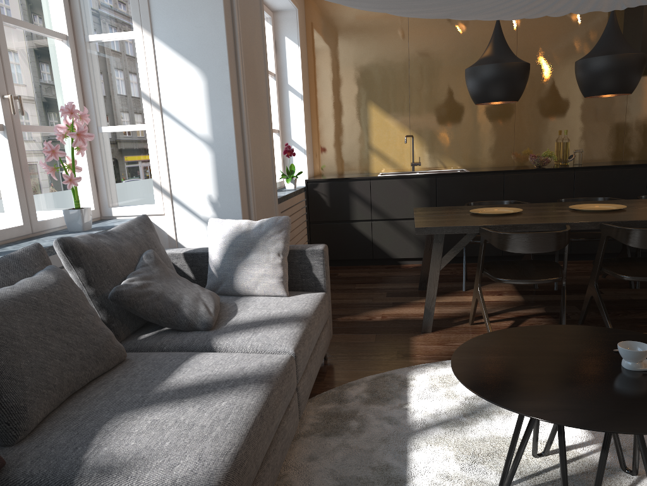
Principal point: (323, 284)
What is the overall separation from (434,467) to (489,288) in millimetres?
2736

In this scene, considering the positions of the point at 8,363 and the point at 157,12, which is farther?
the point at 157,12

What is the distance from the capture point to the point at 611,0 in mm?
1138

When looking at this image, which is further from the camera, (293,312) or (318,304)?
(318,304)

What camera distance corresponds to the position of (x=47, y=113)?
42.6m

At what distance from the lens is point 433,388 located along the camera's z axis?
274cm

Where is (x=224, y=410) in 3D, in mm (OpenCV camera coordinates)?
(-301, 381, 1703)

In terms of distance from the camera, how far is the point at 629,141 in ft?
18.6

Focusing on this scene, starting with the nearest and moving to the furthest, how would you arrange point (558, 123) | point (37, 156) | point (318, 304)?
point (318, 304) → point (558, 123) → point (37, 156)

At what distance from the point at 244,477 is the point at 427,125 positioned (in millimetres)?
5107

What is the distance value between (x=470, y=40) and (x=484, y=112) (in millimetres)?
722

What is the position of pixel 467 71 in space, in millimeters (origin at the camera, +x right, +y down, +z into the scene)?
(944, -1392, 3652)

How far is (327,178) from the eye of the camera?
18.0ft

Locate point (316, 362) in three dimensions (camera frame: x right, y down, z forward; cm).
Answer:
(-3, 37, 268)

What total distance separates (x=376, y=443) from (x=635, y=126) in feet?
16.4

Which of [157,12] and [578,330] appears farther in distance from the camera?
[157,12]

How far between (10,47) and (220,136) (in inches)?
1821

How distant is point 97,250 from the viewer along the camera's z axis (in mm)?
2443

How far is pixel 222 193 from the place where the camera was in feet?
11.4

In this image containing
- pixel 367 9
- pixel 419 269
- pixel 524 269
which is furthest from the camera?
pixel 419 269

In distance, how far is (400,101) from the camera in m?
5.89

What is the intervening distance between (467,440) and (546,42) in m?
4.78

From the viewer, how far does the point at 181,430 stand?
1.58 m
